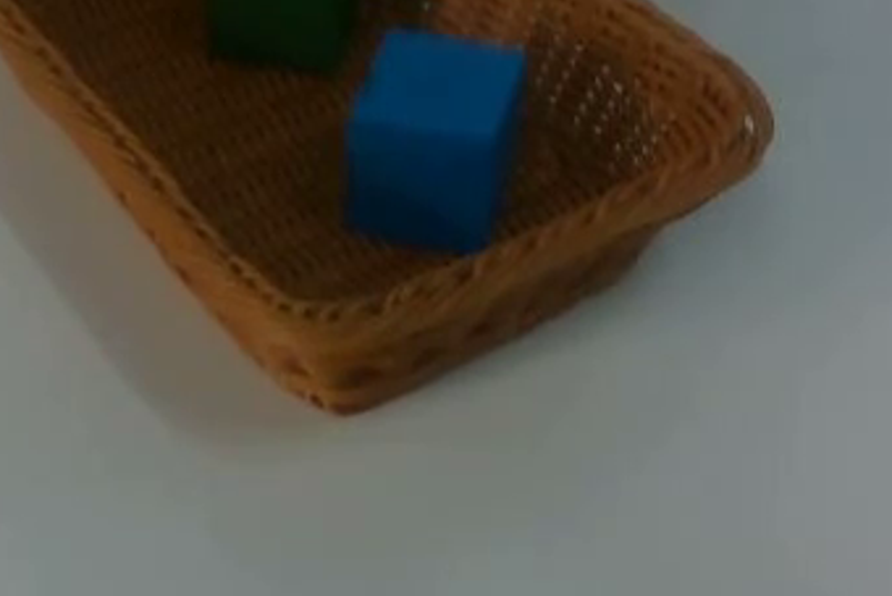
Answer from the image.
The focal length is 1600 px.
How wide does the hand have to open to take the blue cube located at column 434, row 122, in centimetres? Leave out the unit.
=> 5.6
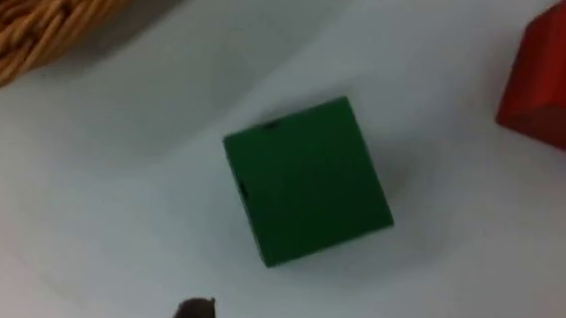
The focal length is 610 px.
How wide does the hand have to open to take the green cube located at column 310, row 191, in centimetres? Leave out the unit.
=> 4.9
